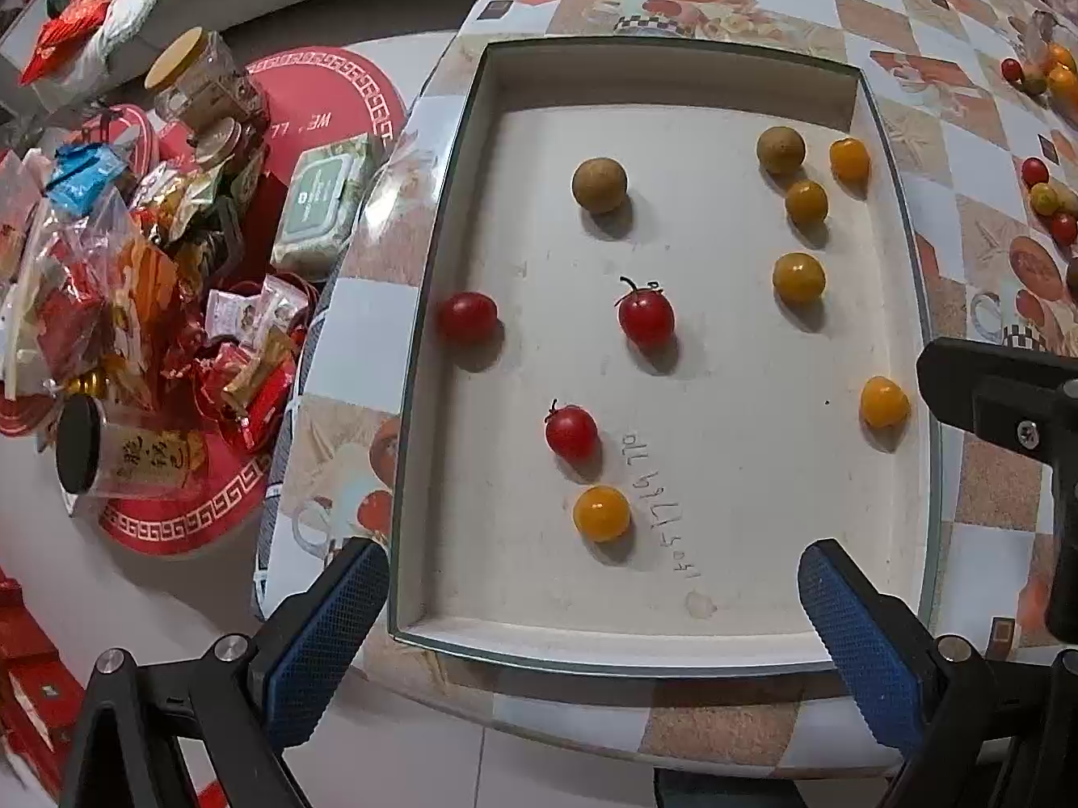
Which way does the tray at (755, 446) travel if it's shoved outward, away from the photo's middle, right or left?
right
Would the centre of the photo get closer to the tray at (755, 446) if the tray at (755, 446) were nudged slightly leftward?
yes
